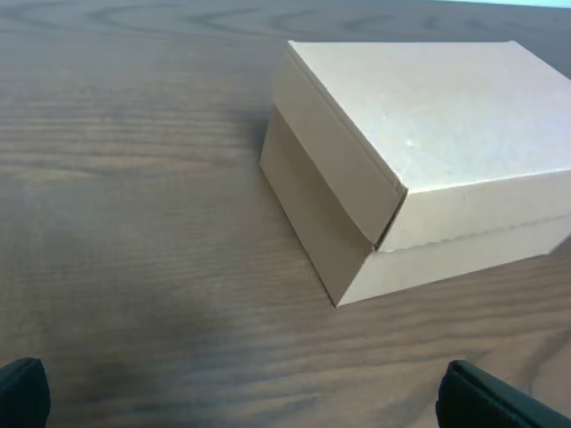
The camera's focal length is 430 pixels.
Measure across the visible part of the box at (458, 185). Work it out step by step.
Actual size ≈ 15.7 cm
Edge pixels: (458, 43), (458, 274)
Size in pixels = 274 - 43 = 231 px
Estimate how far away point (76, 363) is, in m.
0.21
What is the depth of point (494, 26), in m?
0.63
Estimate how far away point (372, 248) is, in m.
0.21
